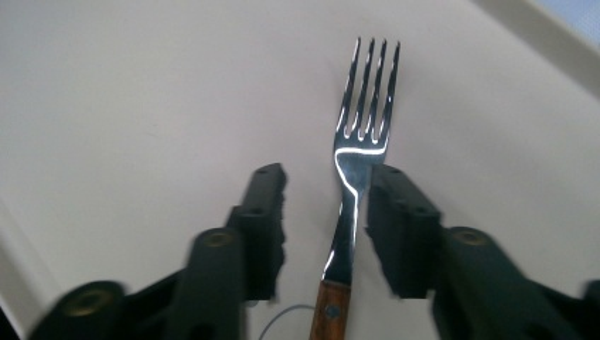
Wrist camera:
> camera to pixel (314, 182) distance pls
14.6 centimeters
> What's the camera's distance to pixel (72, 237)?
15.7 centimeters
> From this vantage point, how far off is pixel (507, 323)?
4.7 centimeters
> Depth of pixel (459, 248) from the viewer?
6.5 centimeters
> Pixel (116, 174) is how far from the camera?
16.0 centimeters
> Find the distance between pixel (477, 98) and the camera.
14.4 centimeters
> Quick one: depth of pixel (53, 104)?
17.3 centimeters
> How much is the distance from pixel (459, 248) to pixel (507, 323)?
2.0 centimeters
